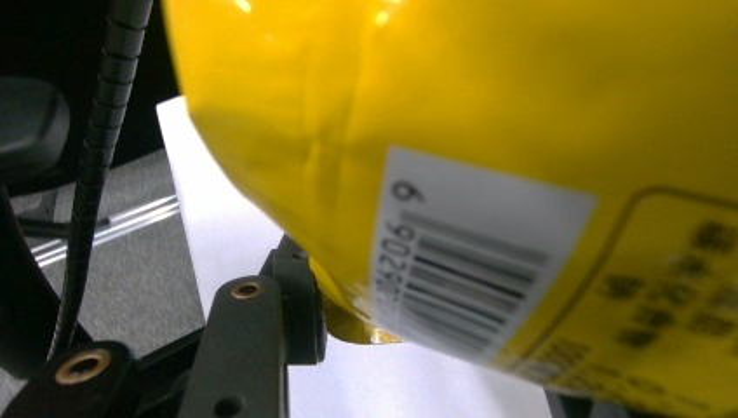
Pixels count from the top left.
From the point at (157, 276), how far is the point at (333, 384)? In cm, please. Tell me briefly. Approximately 100.7 cm.
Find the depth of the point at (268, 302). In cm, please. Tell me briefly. 7.8 cm, roughly.
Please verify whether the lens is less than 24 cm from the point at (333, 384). Yes
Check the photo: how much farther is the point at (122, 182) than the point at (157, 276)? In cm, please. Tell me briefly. Something like 22.2 cm.
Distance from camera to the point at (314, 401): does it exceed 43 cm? No
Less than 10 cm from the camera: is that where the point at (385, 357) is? No
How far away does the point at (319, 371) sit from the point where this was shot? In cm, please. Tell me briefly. Approximately 18.0 cm.
